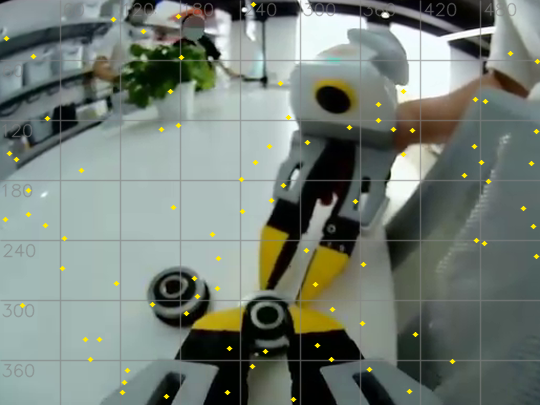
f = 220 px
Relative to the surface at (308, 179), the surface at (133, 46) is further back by 33.4 cm.
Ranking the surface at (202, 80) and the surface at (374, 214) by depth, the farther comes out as the surface at (202, 80).
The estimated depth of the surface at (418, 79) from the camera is 317.8 cm.
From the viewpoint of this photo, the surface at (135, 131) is 60.8 cm away.
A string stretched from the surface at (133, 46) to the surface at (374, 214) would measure 82.0 cm.
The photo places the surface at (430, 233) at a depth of 17.0 cm.
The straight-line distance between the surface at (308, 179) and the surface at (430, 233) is 13.2 cm.
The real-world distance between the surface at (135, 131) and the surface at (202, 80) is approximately 28.9 cm.
